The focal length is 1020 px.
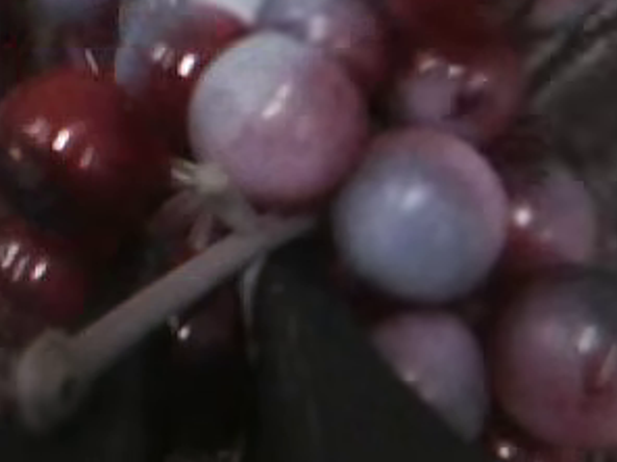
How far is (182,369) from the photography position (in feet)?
0.35

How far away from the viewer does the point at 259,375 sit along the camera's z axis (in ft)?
0.35

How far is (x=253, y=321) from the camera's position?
10.7 centimetres

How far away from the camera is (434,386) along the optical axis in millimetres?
117

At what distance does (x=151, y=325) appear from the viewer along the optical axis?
0.322ft

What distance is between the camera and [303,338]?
9.5 centimetres

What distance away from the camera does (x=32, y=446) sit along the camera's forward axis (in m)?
0.08

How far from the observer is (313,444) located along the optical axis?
8.0cm

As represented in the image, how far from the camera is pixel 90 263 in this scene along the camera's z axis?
0.412ft
